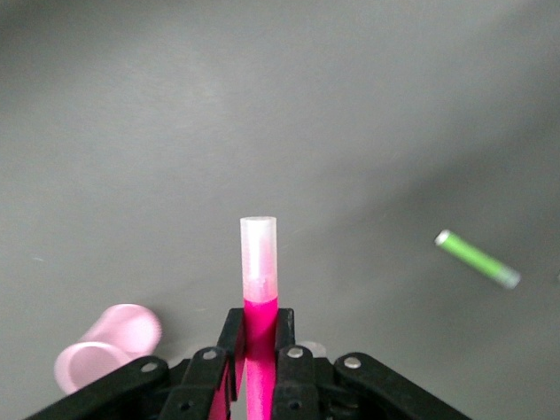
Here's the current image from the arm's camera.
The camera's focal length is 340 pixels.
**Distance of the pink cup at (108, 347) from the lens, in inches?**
16.3 in

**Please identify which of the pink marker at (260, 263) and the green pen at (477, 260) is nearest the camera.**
the pink marker

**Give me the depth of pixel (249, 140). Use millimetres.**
438 mm

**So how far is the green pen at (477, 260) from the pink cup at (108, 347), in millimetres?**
488 mm

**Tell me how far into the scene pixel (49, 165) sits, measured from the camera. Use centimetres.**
45.2 cm

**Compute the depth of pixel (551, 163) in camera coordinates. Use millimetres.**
436 mm

